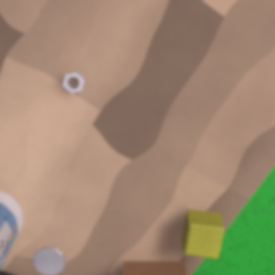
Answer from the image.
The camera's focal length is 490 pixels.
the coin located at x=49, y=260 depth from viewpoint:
38.9 centimetres.
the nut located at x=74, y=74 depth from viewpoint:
33.6 centimetres.
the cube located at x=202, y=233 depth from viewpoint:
35.1 centimetres.
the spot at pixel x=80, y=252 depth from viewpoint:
38.8 centimetres.
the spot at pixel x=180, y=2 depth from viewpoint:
32.6 centimetres.
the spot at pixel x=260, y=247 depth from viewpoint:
38.3 centimetres.
